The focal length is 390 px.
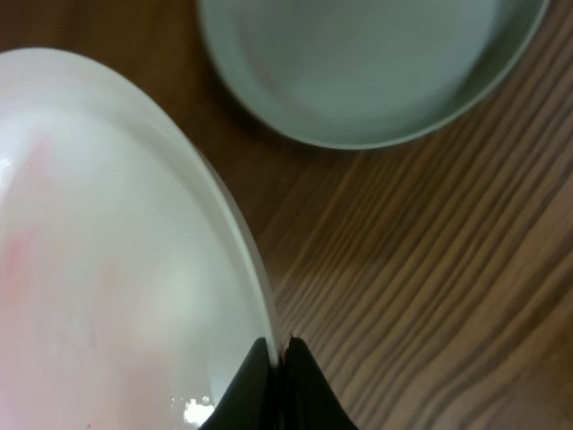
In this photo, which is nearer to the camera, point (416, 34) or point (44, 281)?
point (44, 281)

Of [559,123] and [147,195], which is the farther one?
[559,123]

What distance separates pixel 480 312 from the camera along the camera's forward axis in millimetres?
227

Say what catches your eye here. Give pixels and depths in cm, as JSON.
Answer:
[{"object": "pale blue plate", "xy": [380, 60], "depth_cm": 22.9}, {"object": "white plate", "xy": [80, 239], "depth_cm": 12.9}]

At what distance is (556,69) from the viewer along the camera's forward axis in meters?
0.208

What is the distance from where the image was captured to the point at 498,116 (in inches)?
8.53

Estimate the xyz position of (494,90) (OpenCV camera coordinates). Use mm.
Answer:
(116, -70, 216)

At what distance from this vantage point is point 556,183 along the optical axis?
21.2cm

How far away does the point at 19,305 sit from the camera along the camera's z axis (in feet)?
0.462

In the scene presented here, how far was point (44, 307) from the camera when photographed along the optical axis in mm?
136

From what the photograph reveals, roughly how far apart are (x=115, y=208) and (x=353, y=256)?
15.6cm

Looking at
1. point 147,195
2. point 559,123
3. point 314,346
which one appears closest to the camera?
point 147,195

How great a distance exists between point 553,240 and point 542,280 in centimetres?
2.3

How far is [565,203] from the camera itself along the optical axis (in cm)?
21.2

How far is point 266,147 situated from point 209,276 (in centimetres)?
15.2

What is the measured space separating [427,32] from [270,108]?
100 millimetres

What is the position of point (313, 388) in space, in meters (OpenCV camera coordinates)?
(0.005, 0.030, 0.067)

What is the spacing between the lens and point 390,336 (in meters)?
0.240
